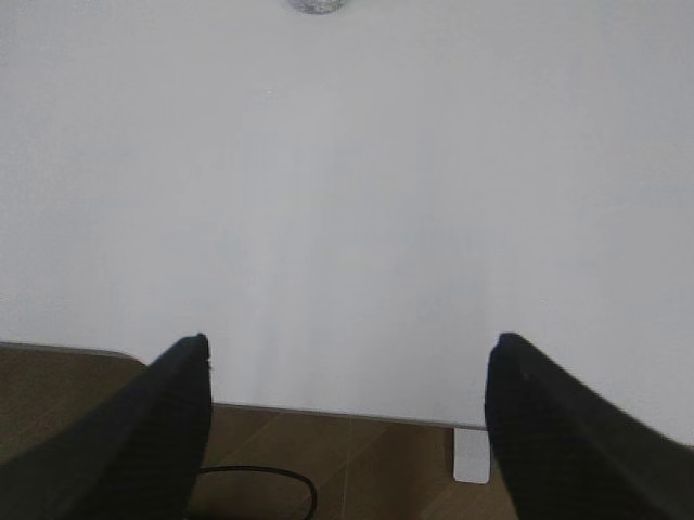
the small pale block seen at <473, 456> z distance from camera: 1.094 m
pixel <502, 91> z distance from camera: 0.417 m
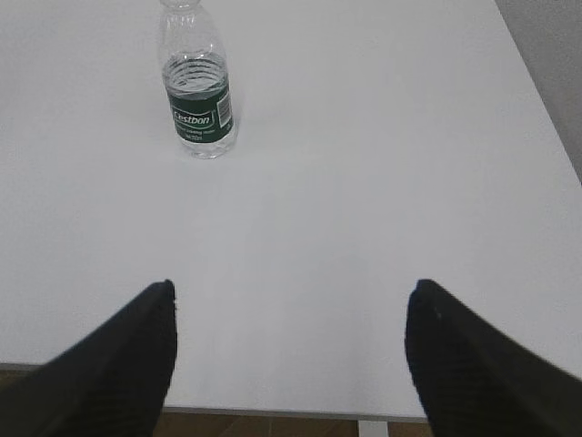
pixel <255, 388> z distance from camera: 0.320 m
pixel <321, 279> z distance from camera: 0.373 m
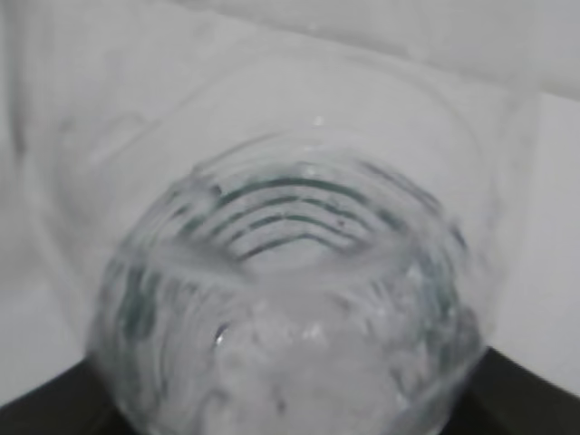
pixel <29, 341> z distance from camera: 0.240 m
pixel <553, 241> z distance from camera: 0.288 m
